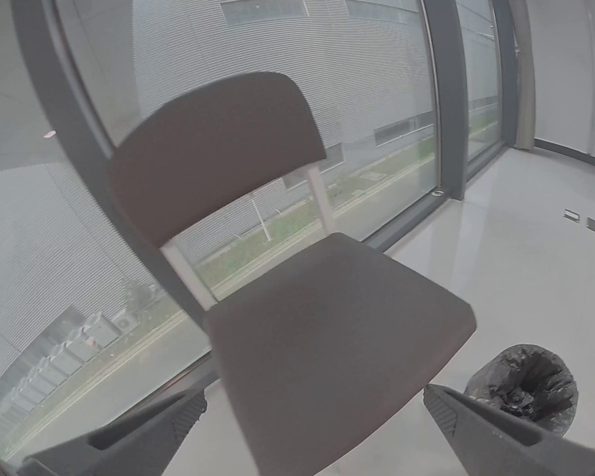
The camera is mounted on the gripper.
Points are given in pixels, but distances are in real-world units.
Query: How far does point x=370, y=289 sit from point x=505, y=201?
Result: Around 1428 millimetres
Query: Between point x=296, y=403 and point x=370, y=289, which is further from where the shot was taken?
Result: Point x=370, y=289
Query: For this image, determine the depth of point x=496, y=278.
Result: Around 743 millimetres
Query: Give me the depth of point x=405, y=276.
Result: Around 369 millimetres
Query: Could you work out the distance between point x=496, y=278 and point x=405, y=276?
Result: Around 723 millimetres
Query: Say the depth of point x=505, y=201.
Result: Around 1137 millimetres
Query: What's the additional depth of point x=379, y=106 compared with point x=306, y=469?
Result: Around 717 millimetres
